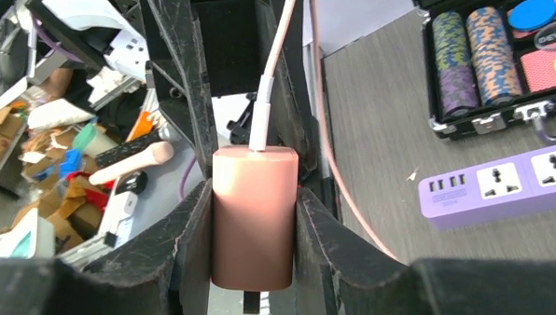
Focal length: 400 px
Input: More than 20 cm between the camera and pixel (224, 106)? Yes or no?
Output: Yes
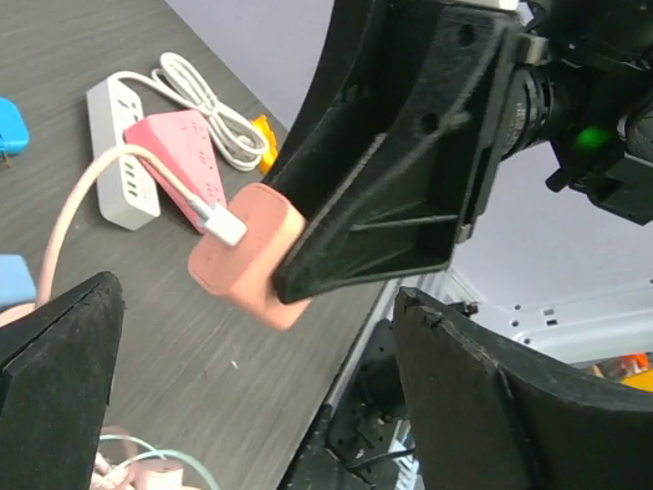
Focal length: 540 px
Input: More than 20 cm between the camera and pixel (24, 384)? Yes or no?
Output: No
